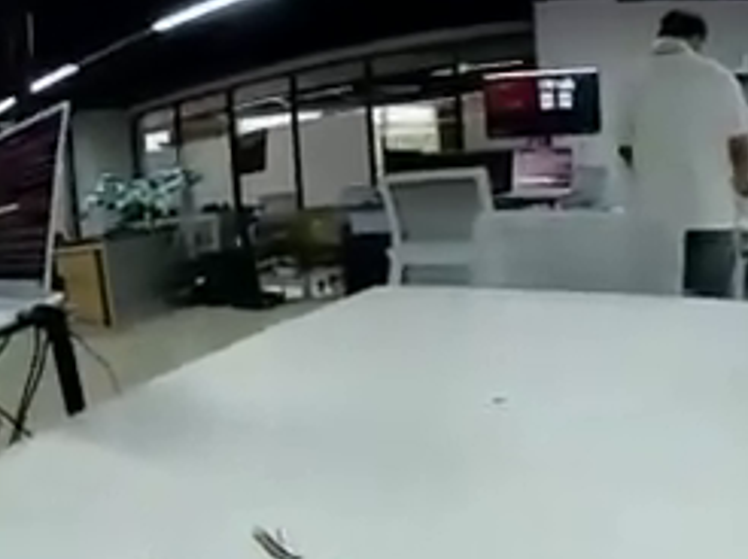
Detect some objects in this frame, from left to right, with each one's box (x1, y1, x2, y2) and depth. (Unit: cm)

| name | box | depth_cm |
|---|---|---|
| gray chair | [380, 167, 493, 286] | 251.9 |
| gray chair | [474, 210, 684, 295] | 127.8 |
| black computer monitor | [483, 70, 602, 140] | 327.6 |
| laptop | [508, 146, 575, 201] | 340.9 |

